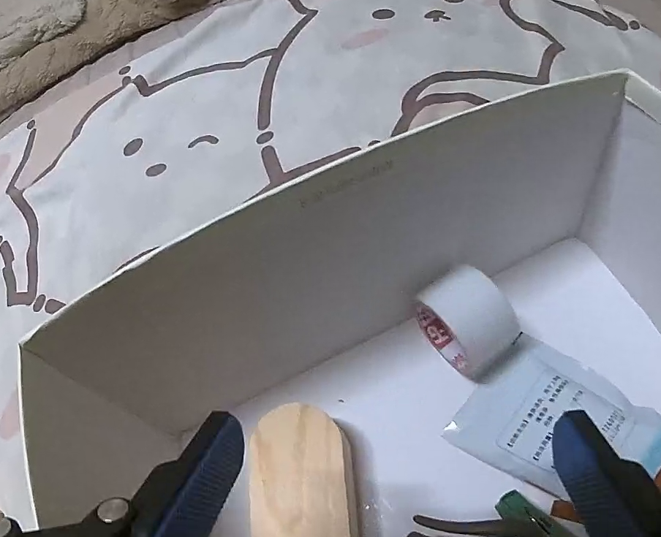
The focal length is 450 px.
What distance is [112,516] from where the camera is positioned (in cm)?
6.9

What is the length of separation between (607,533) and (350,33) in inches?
16.80

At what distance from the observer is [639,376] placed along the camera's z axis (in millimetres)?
181

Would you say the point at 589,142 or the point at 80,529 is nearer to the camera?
the point at 80,529

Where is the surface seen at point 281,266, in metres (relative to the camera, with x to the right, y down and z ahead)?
(-0.017, -0.001, 0.155)

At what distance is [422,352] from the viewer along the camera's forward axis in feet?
0.697

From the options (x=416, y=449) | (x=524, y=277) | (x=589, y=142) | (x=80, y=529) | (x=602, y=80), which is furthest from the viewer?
(x=524, y=277)

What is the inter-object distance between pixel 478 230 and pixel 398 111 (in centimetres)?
16.4

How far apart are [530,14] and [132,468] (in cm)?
48.3

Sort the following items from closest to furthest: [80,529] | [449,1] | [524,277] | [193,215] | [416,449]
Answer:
[80,529], [416,449], [524,277], [193,215], [449,1]

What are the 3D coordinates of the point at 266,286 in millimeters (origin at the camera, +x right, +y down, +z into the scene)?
(-23, 6, 159)

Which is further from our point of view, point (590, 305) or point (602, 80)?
point (590, 305)

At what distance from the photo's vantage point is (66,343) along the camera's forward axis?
0.440ft

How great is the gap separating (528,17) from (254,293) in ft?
1.295

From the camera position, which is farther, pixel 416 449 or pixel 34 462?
pixel 416 449

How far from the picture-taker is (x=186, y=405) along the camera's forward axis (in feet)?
0.637

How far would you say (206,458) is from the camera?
0.292 ft

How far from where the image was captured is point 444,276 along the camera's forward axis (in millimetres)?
191

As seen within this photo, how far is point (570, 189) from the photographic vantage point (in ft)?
0.625

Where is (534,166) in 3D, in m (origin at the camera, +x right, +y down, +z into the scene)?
(0.082, -0.043, 0.167)

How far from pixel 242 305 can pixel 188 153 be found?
21.7cm

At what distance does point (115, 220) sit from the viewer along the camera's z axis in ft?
1.008

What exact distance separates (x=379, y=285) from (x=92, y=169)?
0.963ft
